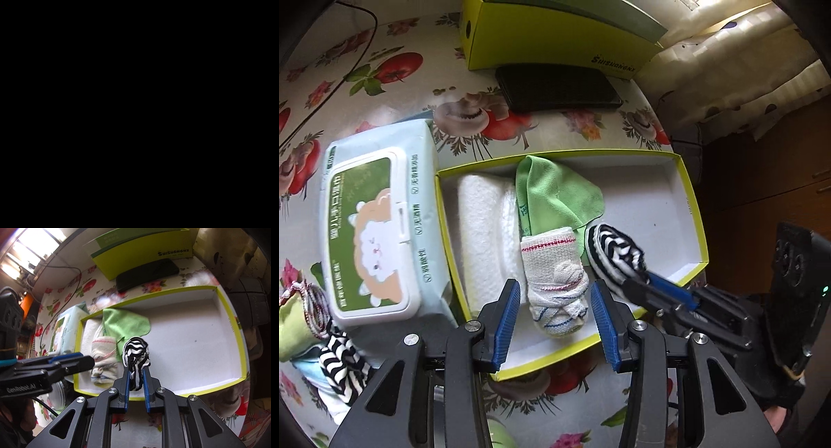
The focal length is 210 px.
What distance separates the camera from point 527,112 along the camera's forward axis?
199 millimetres

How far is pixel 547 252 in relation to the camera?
0.136 m

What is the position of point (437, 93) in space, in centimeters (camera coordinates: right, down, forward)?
(-12.4, -14.7, 16.4)

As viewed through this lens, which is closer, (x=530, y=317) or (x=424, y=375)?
(x=424, y=375)

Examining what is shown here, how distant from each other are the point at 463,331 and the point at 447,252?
0.063 meters

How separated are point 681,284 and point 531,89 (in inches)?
10.75

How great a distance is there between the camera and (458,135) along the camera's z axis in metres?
0.169

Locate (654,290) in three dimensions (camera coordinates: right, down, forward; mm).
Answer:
(75, 44, 140)

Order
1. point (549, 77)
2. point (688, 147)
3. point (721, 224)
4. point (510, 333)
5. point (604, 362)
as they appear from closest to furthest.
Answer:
point (510, 333), point (604, 362), point (549, 77), point (688, 147), point (721, 224)

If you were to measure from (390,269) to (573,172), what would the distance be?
158 millimetres

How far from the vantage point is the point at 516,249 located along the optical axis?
0.151 metres

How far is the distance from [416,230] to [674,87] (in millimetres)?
430

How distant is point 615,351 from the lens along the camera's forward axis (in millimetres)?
69

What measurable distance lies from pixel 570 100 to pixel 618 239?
16.8cm

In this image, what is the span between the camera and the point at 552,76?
0.692ft

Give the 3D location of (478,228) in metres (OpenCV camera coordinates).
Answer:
(-0.051, -0.002, 0.136)

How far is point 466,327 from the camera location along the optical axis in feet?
0.254

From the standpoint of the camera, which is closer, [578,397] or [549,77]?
[578,397]

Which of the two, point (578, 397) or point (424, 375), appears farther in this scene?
point (578, 397)

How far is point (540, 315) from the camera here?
0.136 metres

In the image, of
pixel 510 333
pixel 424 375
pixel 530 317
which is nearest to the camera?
pixel 424 375

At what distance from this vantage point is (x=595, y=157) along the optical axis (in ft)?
0.624

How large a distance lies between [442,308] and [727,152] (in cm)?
94.2
